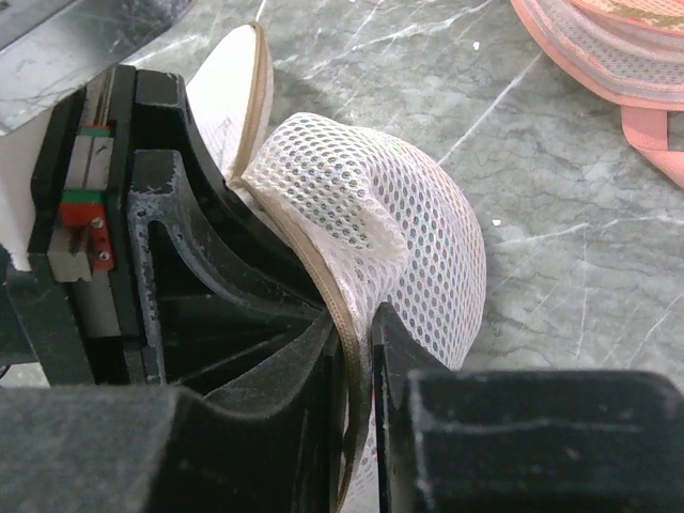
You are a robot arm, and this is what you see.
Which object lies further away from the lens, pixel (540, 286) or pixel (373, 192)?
pixel (540, 286)
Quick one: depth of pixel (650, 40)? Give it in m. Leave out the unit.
0.197
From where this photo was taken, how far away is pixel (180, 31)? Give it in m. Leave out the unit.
0.363
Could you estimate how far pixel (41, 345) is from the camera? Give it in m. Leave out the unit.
0.113
